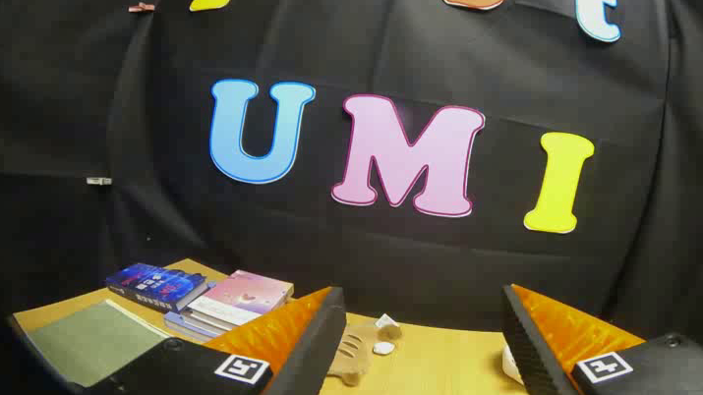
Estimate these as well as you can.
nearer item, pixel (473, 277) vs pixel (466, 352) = Pixel (466, 352)
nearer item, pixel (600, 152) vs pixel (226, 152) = Pixel (600, 152)
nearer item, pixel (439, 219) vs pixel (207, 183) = Pixel (439, 219)
